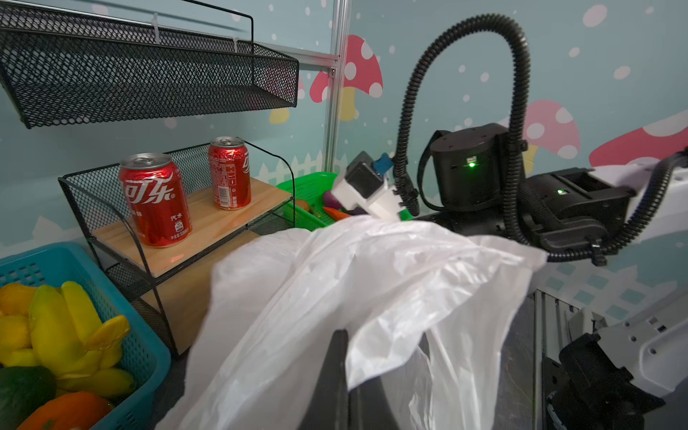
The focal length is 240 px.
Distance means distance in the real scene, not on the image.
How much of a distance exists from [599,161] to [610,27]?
229mm

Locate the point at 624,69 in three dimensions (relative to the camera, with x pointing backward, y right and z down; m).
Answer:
(-0.439, 0.506, -0.237)

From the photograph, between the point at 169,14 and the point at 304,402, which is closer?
the point at 304,402

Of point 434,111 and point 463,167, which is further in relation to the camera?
point 434,111

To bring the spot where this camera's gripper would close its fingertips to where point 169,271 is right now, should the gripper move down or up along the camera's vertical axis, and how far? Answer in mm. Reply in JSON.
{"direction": "down", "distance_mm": 32}

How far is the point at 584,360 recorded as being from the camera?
1.106 ft

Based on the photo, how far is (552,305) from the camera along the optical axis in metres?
0.596

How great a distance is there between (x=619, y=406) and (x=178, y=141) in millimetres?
832

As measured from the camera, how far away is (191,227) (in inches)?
14.57

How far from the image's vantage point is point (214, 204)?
0.460 metres

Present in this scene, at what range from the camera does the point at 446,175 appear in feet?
0.700

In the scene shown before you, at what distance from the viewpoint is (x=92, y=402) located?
260mm

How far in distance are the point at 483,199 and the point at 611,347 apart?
1.016 ft

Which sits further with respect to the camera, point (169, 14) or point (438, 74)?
point (438, 74)

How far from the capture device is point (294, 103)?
0.500 meters

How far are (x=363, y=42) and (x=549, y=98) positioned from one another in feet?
1.631

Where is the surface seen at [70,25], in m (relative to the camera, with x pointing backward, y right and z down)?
(-0.325, -0.378, -0.230)

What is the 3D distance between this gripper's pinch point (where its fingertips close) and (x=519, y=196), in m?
0.204

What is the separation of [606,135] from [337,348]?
0.673m

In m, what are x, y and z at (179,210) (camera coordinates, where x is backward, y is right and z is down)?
(-0.338, -0.238, 0.004)

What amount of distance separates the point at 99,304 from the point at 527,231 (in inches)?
22.30

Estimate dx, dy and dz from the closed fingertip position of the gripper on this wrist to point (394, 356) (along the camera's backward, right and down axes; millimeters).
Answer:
(12, 16, -3)

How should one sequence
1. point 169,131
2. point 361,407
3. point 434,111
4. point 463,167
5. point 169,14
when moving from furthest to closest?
point 434,111 > point 169,131 > point 169,14 > point 463,167 > point 361,407

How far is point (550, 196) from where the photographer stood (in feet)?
0.725

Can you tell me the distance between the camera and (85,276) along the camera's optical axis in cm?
37.7

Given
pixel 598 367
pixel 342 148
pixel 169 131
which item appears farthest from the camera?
pixel 342 148

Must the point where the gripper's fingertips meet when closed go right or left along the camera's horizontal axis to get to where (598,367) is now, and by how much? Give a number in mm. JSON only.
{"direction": "right", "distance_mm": 339}
